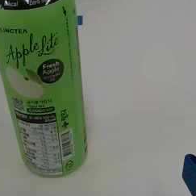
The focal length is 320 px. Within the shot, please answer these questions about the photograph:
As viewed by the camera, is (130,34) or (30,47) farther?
(130,34)

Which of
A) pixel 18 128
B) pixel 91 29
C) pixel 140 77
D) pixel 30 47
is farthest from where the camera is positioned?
pixel 91 29

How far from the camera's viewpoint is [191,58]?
43.1 cm

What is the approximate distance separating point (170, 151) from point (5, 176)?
0.153 metres

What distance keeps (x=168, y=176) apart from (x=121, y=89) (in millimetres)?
129

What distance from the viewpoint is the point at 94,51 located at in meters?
0.453

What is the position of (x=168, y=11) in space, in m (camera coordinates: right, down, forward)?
(0.119, -0.148, 0.548)

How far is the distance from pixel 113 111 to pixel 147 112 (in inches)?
1.41

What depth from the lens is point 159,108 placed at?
13.88 inches

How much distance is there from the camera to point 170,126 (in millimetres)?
332

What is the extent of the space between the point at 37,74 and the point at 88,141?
0.125 metres

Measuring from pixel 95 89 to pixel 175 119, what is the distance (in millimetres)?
99

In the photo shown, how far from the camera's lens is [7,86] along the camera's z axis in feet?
0.735

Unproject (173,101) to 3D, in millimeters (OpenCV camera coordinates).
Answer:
(83, 3, 362)

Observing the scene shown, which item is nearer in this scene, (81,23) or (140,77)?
(140,77)

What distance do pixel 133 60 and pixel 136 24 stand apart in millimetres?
109

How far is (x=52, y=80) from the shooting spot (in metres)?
0.216

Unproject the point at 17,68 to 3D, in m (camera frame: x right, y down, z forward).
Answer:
(-0.053, -0.020, 0.206)

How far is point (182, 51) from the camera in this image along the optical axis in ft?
1.459

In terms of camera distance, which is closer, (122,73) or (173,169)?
(173,169)

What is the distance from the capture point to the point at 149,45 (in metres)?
0.460

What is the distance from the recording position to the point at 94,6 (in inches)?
22.94

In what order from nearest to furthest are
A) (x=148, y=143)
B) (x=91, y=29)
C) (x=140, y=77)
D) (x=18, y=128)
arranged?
(x=18, y=128) → (x=148, y=143) → (x=140, y=77) → (x=91, y=29)
